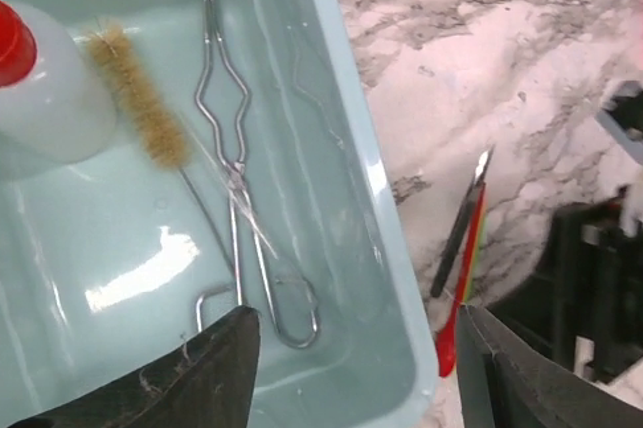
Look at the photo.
Operator: Would a small leftward step of the gripper, as seen by the wrist camera, shrink its side-to-side gap to the white squeeze bottle located at (17, 79)?
Robot: Yes.
Operator: If the white squeeze bottle located at (17, 79) were removed, would the number of items to the right of the gripper, from the camera's view, go down?
Robot: No.
Operator: Taking min over x of the image's centre point and the teal tub located at (17, 268), which would be picked, the centre or the object?
Robot: The object.
